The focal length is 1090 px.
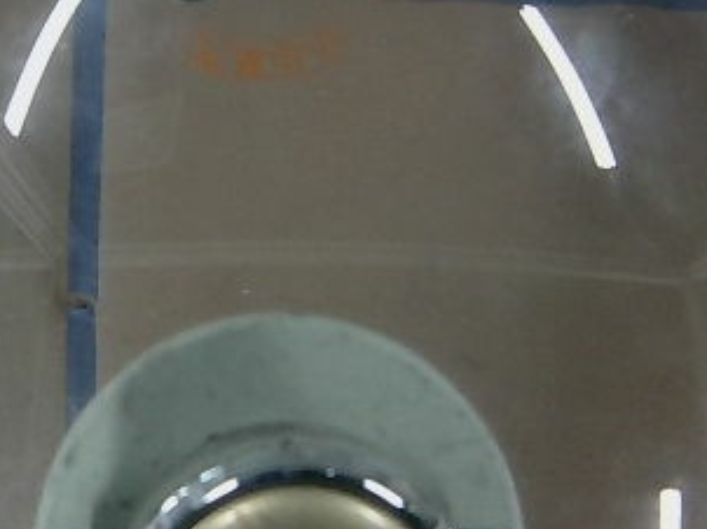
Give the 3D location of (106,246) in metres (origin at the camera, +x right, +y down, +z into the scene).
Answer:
(-0.079, -0.005, 0.344)

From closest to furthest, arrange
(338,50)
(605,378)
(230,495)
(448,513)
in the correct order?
(230,495), (448,513), (338,50), (605,378)

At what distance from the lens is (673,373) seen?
1.241ft

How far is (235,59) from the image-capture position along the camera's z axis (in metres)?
0.330

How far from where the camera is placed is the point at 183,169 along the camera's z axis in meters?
0.342

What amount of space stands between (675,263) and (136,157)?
0.176 metres

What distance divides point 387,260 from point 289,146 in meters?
0.049

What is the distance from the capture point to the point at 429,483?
157 millimetres

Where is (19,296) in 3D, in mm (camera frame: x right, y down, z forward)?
(-107, 11, 342)

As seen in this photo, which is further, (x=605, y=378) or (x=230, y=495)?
(x=605, y=378)

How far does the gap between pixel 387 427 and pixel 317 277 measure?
200 millimetres

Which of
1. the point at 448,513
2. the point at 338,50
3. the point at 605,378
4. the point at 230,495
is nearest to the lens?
the point at 230,495

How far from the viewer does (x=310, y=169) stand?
0.348 metres

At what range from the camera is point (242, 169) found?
0.344m

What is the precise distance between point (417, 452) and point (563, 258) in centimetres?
21.6

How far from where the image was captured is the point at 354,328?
6.17 inches

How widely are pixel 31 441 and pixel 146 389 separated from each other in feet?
0.721

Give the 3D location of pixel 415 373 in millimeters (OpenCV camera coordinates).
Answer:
(8, 15, 157)

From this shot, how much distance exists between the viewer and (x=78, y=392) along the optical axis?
357mm

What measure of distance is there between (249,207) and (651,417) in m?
0.150

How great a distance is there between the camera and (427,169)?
0.351 metres

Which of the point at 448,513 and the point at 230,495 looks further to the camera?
the point at 448,513
